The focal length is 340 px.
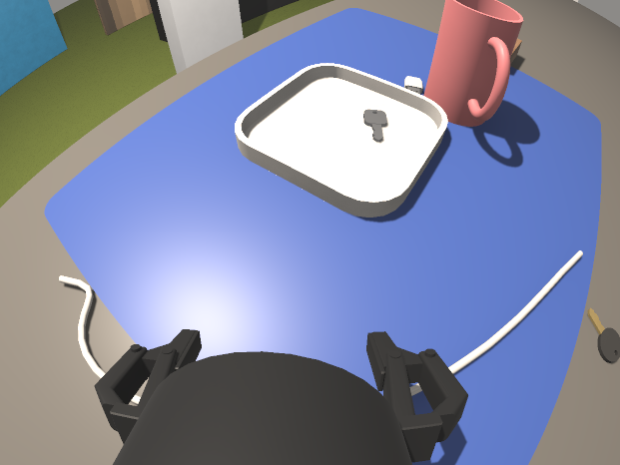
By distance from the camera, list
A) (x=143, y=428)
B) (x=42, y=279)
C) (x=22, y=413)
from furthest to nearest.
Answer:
(x=42, y=279) → (x=22, y=413) → (x=143, y=428)

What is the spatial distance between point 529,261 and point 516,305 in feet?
0.12

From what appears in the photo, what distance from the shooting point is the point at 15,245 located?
0.21 metres

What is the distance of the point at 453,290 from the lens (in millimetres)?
189

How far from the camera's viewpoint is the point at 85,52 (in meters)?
1.73

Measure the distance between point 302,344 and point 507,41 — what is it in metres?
0.26

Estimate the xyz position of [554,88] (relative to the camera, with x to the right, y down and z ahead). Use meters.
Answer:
(0.317, -0.183, 0.332)

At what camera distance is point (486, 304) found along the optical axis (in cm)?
18.4

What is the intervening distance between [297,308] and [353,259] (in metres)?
0.04

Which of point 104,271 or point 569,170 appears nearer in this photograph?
point 104,271

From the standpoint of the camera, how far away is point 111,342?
0.17 meters

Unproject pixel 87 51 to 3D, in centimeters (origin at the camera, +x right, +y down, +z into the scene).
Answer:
(-150.8, -123.2, 173.4)

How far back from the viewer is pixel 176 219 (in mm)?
217

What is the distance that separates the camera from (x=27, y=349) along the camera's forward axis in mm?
162

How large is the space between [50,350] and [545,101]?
51.5 centimetres

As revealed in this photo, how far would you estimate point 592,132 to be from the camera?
0.934ft

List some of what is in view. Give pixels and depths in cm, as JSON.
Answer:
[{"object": "key", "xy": [375, 122], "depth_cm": 26.1}, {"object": "mug", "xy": [472, 57], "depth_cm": 21.7}, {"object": "plug", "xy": [413, 84], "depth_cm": 29.4}, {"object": "tray", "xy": [341, 138], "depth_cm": 25.5}]

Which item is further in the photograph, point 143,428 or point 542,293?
point 542,293
